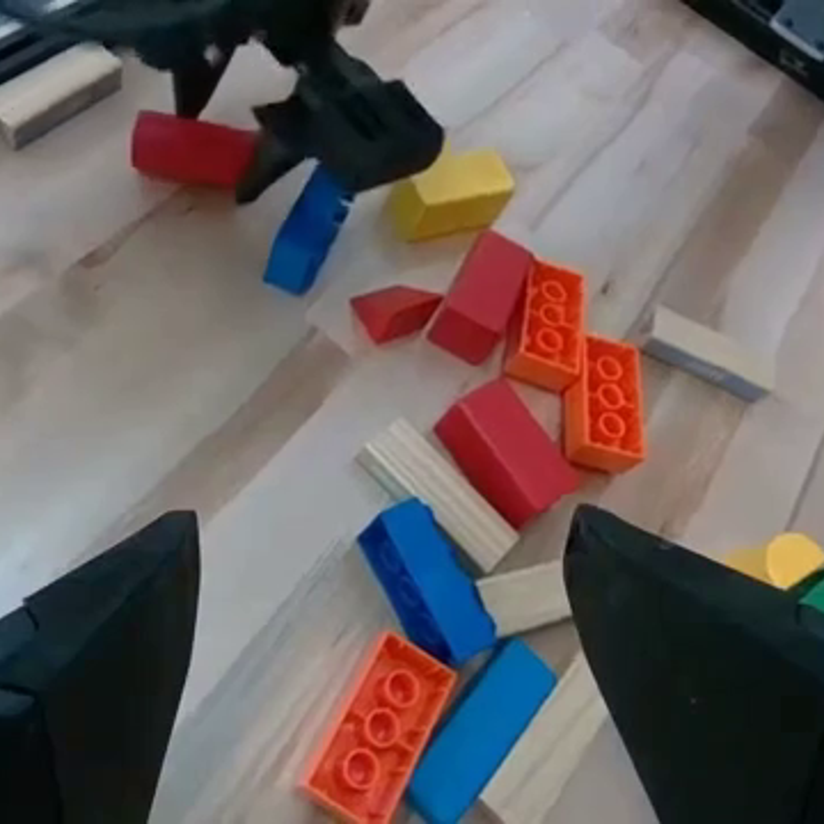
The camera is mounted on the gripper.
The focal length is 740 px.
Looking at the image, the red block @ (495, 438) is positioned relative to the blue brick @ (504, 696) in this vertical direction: up.
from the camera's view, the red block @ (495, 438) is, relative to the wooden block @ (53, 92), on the right.
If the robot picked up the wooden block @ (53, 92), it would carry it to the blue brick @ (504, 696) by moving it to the right in the frame.
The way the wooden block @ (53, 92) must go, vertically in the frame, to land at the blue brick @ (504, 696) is down.
